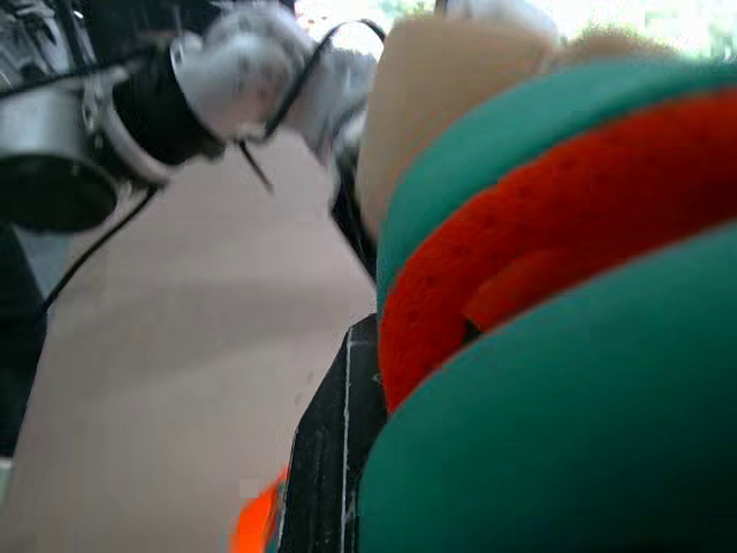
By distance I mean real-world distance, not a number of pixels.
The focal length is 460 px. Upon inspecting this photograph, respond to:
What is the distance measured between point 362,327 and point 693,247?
0.052 m

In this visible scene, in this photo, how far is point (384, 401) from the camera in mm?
67

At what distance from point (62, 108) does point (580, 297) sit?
29.6 cm

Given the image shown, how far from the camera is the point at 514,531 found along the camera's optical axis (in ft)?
0.143

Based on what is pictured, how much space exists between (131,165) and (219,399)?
0.518 feet

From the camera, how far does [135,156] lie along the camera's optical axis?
26.3cm

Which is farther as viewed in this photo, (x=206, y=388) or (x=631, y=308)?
(x=206, y=388)

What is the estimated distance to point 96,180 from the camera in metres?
0.262

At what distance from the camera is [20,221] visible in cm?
26.0

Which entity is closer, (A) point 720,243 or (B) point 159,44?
(A) point 720,243

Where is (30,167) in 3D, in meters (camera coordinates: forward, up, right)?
(0.241, 0.059, -0.178)

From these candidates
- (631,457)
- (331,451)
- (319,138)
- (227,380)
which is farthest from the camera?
(227,380)

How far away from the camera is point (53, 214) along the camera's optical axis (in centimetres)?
26.4

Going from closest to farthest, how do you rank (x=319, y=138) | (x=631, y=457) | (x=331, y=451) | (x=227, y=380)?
(x=631, y=457)
(x=331, y=451)
(x=319, y=138)
(x=227, y=380)

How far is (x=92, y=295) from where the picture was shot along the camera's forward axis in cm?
36.7

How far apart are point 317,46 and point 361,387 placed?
224 mm

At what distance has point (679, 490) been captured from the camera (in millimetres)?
39

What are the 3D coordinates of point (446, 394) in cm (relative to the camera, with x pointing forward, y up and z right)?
(5.0, -1.3, 0.9)

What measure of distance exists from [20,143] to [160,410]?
0.174m

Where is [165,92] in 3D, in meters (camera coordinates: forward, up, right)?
(0.246, 0.101, -0.108)

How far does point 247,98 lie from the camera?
0.246 metres

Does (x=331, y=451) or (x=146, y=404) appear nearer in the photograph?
(x=331, y=451)
